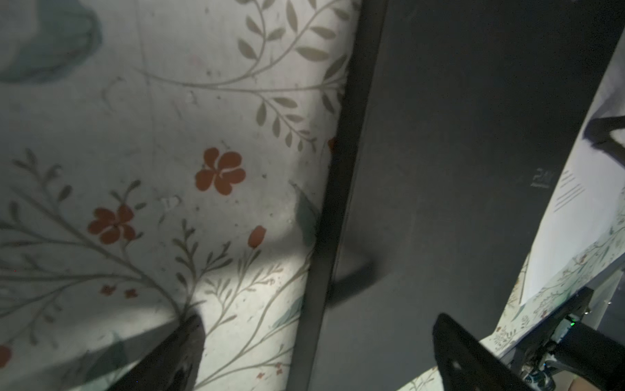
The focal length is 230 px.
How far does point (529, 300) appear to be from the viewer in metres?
0.27

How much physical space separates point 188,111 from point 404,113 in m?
0.07

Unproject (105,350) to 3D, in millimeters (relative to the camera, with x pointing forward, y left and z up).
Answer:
(82, 72, -50)

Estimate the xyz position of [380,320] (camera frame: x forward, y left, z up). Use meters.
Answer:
(0.126, -0.037, -0.064)

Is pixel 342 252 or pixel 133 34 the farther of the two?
pixel 342 252

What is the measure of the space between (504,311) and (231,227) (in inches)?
11.89

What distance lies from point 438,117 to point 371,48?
3.8 cm

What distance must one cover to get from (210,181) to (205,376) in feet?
0.27

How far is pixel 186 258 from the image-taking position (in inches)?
3.33

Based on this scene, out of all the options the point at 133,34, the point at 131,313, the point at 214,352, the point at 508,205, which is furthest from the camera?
the point at 508,205

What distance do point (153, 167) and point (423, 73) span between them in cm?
9.7

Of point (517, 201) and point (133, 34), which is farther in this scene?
point (517, 201)

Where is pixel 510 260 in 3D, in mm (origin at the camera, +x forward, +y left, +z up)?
(191, -167, -51)

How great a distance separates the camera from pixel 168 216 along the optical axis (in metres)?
0.08

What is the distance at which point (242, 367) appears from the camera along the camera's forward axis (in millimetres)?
111

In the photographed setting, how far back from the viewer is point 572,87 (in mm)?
140

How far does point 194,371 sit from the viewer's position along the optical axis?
88mm

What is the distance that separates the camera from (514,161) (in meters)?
0.13

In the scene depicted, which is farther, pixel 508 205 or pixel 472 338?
pixel 508 205

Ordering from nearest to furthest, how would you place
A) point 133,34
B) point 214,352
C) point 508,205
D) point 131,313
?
1. point 133,34
2. point 131,313
3. point 214,352
4. point 508,205

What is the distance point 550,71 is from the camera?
121 millimetres

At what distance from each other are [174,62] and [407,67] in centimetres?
7.6

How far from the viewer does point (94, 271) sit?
0.243ft
